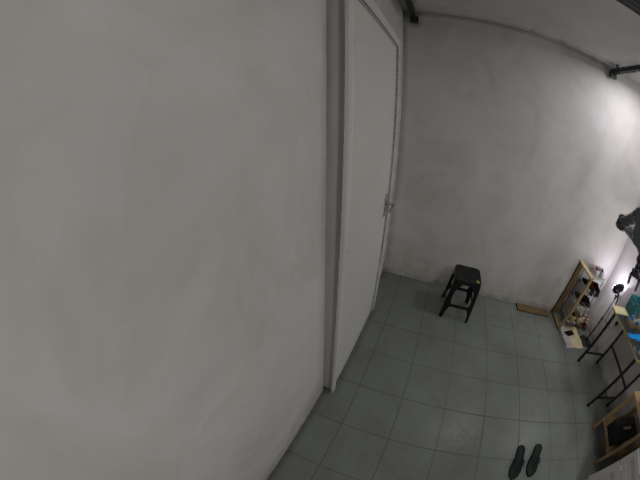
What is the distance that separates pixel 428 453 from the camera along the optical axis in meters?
0.999

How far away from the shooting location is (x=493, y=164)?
163.8 centimetres

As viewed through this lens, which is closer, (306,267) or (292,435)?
(306,267)

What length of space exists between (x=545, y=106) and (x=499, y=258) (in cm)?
142.9

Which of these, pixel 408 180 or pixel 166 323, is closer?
pixel 166 323

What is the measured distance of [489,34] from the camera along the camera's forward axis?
1.142 meters

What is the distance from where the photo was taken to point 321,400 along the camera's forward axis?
4.553 feet

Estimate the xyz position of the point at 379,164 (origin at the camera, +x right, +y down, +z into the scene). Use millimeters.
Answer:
(293, -372, 1177)

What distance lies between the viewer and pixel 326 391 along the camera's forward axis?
1.447 meters

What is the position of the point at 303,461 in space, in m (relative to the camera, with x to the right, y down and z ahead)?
(-0.093, 1.244, 1.022)

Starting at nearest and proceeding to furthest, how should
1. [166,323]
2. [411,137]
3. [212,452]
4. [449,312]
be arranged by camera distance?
[166,323]
[212,452]
[411,137]
[449,312]

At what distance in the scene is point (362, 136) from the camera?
0.846 meters

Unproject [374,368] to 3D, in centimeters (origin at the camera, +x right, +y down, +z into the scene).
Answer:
(38.7, 91.1, 159.4)

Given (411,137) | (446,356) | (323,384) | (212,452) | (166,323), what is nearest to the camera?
(166,323)

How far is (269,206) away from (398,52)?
128.5 cm

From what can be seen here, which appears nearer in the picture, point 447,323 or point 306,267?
point 306,267

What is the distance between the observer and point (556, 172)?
1363 mm

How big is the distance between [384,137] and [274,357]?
1.100 metres

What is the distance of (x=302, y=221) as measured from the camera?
2.285 feet

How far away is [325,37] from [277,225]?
551 mm

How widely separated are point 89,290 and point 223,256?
0.253 metres

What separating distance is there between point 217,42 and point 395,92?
49.30 inches

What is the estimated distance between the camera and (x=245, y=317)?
540mm
